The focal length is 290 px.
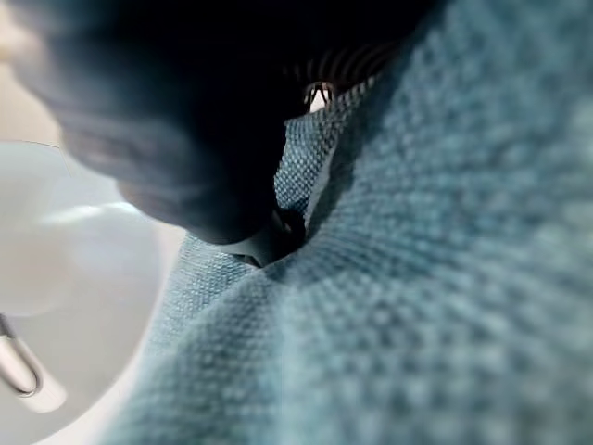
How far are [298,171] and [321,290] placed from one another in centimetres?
4.5

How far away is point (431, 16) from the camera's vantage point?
5.2 centimetres

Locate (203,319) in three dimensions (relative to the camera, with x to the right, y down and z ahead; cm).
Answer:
(-2.1, 2.2, 7.9)

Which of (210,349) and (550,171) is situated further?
(210,349)

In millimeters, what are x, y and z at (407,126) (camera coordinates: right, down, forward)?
(26, -23, 61)

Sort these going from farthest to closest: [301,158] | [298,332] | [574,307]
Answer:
[301,158] > [298,332] > [574,307]

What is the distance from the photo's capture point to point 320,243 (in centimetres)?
7.5

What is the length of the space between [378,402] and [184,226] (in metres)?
0.055

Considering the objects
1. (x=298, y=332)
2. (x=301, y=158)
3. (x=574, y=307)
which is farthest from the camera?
(x=301, y=158)

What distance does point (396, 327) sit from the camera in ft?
0.163

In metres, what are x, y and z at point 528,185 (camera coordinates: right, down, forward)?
(0.036, -0.007, 0.043)

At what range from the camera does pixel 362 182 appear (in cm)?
6.9

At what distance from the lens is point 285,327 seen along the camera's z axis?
6.4 cm

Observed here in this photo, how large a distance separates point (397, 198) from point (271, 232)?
0.036 m

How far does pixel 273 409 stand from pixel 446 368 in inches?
1.22

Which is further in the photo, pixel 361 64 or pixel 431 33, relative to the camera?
pixel 361 64

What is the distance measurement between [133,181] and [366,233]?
51 millimetres

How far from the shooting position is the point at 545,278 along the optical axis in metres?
0.040

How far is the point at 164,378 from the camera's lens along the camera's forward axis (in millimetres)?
65

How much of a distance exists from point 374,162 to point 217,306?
0.055 metres

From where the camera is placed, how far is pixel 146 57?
0.043 metres

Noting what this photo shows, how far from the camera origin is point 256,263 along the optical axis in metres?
0.092
